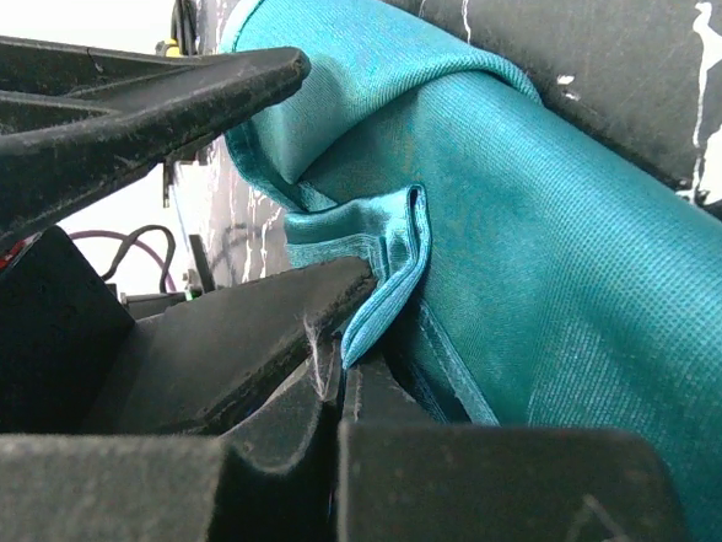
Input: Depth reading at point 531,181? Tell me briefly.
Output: The depth is 8.6cm.
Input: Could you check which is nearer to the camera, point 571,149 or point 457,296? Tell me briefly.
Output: Point 571,149 is closest.
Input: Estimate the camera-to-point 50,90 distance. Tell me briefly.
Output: Point 50,90 sits about 12.0cm away.
